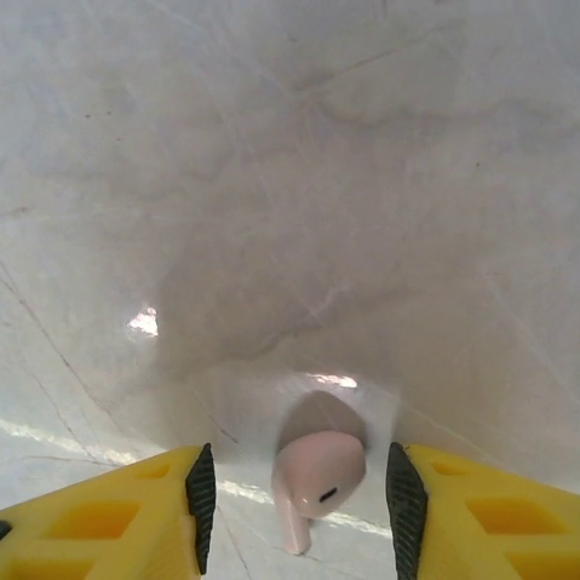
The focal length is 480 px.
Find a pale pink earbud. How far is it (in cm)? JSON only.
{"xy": [320, 467], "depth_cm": 8.6}
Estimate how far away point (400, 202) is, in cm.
7.3
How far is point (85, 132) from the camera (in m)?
0.07
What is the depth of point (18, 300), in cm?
8.7
